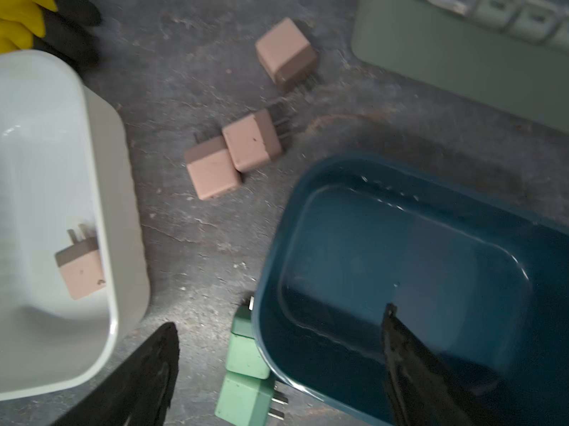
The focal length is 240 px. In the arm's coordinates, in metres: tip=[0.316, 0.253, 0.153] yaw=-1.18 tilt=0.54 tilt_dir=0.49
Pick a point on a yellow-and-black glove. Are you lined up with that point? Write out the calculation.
Yellow-and-black glove: at (10, 25)
Where the gripper would land: (287, 275)
Offset right in the image ≈ -0.277 m
Offset up in the image ≈ 0.230 m
Image right, in the arm's axes = (cos(yaw), sin(yaw)) = (cos(-1.18), sin(-1.18)) = (0.381, -0.925)
Image up, in the arm's axes = (-sin(yaw), cos(yaw)) = (0.925, 0.381)
Move = offset right * image right + offset up * image up = -0.277 * (0.381, -0.925) + 0.230 * (0.925, 0.381) = (0.107, 0.344) m
New position = tip + move = (0.316, 0.253) + (0.107, 0.344) = (0.423, 0.597) m
Length of the move = sqrt(0.107^2 + 0.344^2) = 0.360 m
Lined up (within 0.02 m)? 0.360 >= 0.02, so no
